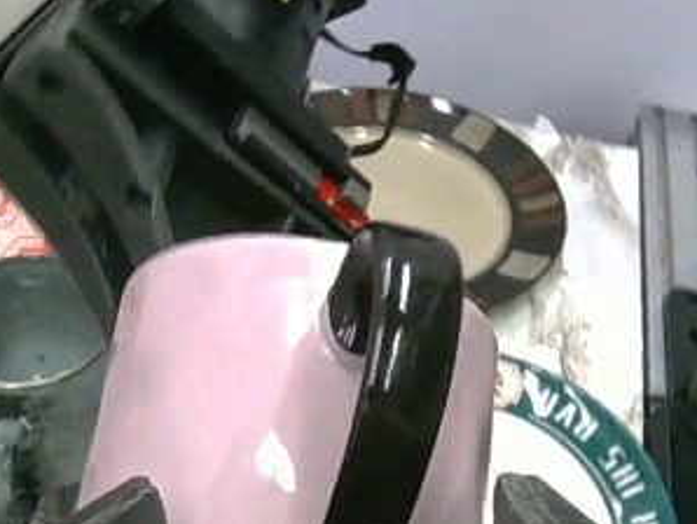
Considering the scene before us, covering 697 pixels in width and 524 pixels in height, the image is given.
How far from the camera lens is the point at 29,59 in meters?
0.221

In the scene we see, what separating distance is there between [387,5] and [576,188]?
0.658 ft

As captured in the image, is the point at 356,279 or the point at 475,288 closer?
the point at 356,279

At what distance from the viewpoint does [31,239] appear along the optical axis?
54.5cm

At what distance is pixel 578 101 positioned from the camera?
742mm

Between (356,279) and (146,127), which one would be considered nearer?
(356,279)

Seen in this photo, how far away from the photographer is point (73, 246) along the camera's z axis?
24.8 centimetres

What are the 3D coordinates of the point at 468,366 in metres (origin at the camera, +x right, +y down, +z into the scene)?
(0.024, 0.021, 0.182)

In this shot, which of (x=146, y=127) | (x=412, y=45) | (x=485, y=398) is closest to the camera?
(x=485, y=398)

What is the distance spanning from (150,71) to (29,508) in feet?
0.810

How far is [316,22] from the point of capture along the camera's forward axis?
29.7 centimetres

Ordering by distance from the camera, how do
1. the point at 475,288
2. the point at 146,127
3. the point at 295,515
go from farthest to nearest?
the point at 475,288, the point at 146,127, the point at 295,515

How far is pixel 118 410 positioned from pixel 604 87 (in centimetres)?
62.3

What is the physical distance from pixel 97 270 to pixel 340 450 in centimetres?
11.2

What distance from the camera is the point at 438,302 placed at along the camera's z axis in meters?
0.148

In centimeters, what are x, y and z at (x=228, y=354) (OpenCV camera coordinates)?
(-2.2, 1.7, 17.2)

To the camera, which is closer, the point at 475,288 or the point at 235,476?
the point at 235,476

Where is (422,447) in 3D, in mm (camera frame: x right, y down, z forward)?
(12, 30, 144)

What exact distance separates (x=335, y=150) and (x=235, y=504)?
0.418ft

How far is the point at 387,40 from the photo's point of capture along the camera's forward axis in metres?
0.736

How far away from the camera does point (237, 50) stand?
0.243 meters

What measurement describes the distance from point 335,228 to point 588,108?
0.534 metres

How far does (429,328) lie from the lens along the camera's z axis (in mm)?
146
